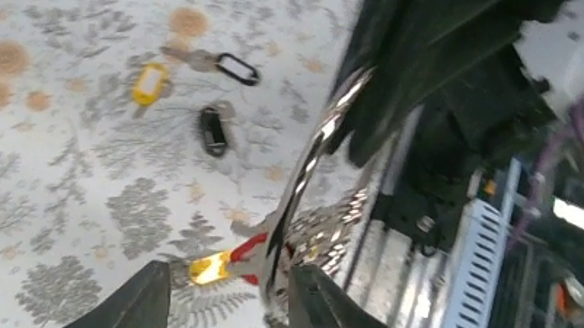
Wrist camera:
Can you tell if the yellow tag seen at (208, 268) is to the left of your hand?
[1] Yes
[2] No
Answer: 1
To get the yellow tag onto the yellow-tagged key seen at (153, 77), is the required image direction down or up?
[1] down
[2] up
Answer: 2
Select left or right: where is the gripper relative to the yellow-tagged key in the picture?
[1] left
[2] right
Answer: 2
